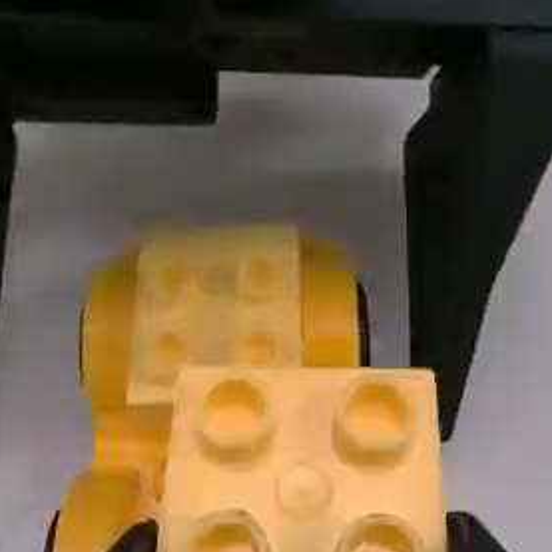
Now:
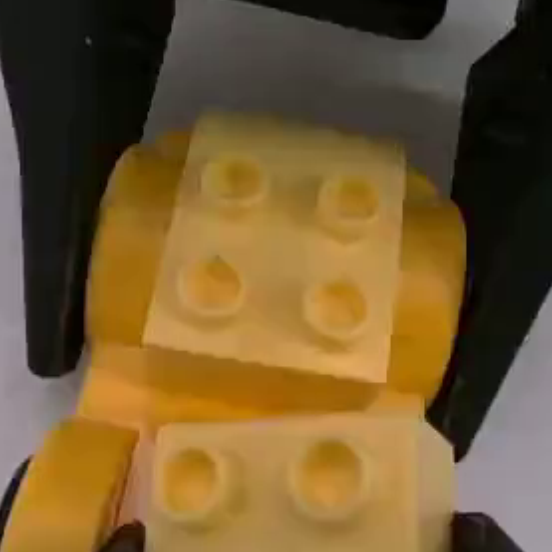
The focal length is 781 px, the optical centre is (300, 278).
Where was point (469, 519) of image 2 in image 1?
on the gripper
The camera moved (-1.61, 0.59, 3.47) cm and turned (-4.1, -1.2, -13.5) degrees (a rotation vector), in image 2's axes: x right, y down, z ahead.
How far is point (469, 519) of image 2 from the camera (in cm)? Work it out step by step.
Match in image 1: it moves with the camera, so can't triangulate
Depth ≈ 8.9 cm
